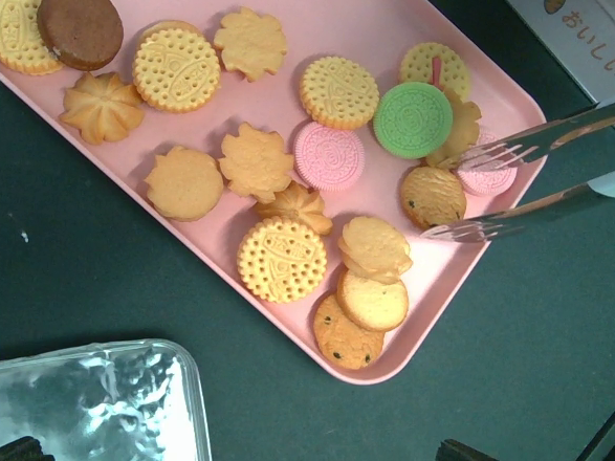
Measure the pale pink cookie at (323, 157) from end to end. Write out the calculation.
Actual size ≈ 4.2 cm
Opposite edges: (295, 150), (363, 167)
Size in the image = sqrt((363 - 295)^2 + (167 - 150)^2) = 70 px
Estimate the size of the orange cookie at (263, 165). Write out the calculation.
Actual size ≈ 3.8 cm
Opposite edges: (222, 152), (288, 174)
Size in the image = sqrt((288 - 222)^2 + (174 - 152)^2) = 70 px
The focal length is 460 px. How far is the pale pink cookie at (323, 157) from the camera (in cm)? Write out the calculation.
Distance = focal length * actual size / size in the image = 460 * 4.2 / 70 = 27.6 cm
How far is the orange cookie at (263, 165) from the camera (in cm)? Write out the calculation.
Distance = focal length * actual size / size in the image = 460 * 3.8 / 70 = 25.0 cm
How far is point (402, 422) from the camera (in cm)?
25.8
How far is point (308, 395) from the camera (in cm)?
25.2
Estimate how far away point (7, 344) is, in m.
0.231
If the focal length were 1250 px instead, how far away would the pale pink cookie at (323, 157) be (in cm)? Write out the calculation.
Distance = focal length * actual size / size in the image = 1250 * 4.2 / 70 = 75.0 cm
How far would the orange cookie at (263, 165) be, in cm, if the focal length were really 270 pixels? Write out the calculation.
Distance = focal length * actual size / size in the image = 270 * 3.8 / 70 = 14.7 cm
